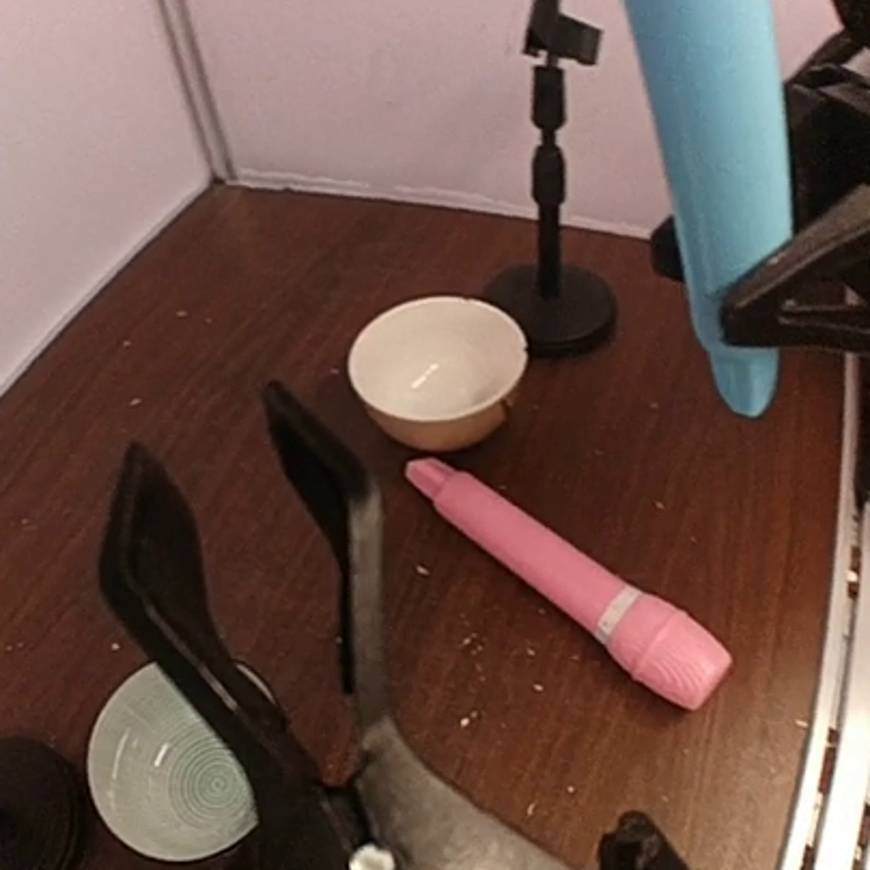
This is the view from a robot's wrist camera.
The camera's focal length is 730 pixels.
Q: Suppose the picture is shown in a mirror. Does the pink microphone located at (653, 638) then appear on the right? Return JSON.
A: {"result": "no"}
Q: If the wrist camera were remounted upside down, on which side of the gripper would the pink microphone show up in its photos, left or right? Return JSON.
A: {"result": "left"}
